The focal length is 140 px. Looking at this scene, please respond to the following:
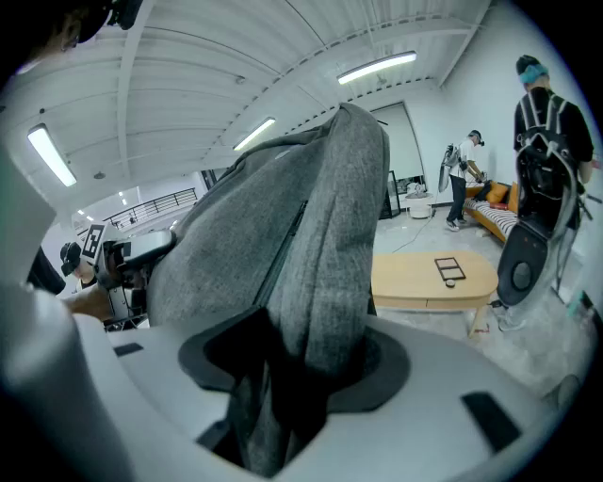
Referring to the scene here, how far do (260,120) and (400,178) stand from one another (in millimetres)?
3249

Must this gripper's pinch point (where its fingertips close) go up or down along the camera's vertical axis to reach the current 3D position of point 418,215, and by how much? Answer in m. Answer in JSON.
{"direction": "up", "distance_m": 0.514}

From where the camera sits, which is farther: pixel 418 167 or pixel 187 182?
pixel 187 182

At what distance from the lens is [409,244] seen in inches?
65.91

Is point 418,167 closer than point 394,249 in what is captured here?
No

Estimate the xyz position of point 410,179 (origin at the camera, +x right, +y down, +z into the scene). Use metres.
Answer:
(2.538, -1.355, 2.568)

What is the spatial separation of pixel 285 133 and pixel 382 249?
3.599 metres

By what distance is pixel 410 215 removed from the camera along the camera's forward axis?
7.765ft

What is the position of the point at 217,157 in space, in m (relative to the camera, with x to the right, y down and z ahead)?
(-2.001, -2.046, 2.991)

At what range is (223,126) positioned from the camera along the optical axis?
2.045 meters

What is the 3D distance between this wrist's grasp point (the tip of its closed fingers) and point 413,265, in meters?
1.028

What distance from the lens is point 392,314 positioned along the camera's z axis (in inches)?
35.35

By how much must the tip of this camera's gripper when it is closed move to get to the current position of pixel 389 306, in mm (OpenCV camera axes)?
(529, 327, 574)

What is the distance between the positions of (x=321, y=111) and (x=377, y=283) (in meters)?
3.657

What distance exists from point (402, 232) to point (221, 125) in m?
3.672

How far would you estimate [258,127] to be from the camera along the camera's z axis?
201.5 centimetres

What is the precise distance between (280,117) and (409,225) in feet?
10.787

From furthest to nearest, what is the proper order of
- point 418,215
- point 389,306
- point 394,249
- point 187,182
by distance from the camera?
point 187,182 > point 418,215 > point 394,249 > point 389,306

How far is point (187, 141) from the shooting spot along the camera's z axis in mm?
1998

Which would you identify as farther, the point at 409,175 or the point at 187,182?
the point at 187,182

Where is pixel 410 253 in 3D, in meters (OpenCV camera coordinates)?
(0.835, 0.106, 0.890)

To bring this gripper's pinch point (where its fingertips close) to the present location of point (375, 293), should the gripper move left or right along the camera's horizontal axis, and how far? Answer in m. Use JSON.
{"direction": "right", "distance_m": 0.447}

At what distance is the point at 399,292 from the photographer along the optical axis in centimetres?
65.4

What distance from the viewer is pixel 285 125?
2853 mm

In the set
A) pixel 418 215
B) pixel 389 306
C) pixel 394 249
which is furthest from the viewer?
pixel 418 215

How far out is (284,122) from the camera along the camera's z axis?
2696 mm

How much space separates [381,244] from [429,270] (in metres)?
1.384
